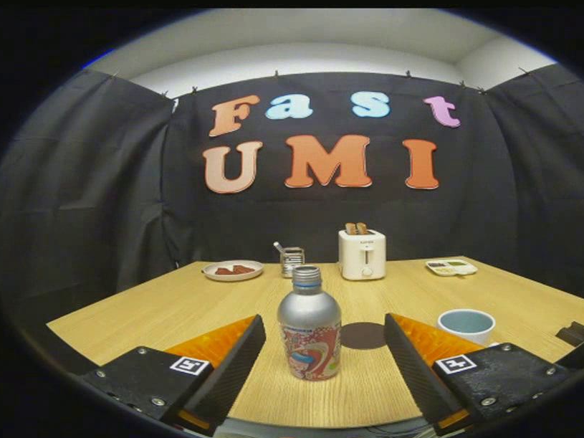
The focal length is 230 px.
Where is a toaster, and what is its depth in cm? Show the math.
Position in the image: (362, 254)
Opposite edges: (338, 254), (385, 254)
Span in pixels = 385 - 338 = 47 px
True span ≈ 13.3 cm
Distance = focal length · true span / span in pixels = 230 · 13.3 / 47 = 65.1 cm
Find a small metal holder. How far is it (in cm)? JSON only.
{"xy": [291, 259], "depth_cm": 69.0}
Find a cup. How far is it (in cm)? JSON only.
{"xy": [466, 324], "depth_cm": 23.9}
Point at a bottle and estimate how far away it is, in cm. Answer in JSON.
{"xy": [309, 325], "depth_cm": 21.5}
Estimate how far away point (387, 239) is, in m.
0.886
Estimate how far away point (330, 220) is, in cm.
89.2
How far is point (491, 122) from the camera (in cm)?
79.9
